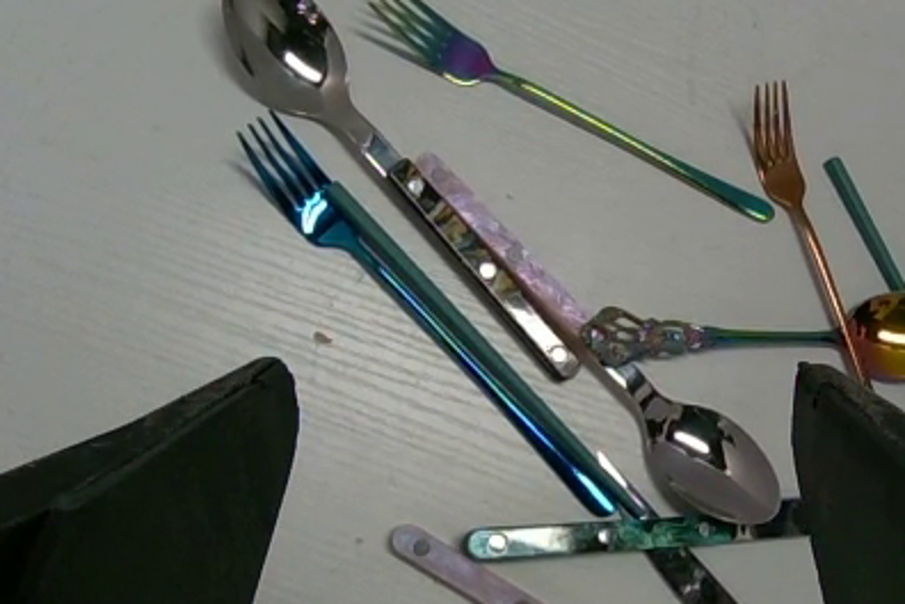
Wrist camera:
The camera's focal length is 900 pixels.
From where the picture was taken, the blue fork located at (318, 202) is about 14.3 inches away.
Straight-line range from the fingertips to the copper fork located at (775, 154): 12.7 inches.
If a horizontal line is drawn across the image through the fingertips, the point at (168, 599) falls below it.
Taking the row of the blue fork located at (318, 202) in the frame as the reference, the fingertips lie below it.
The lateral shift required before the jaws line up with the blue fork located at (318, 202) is 3.9 inches left.
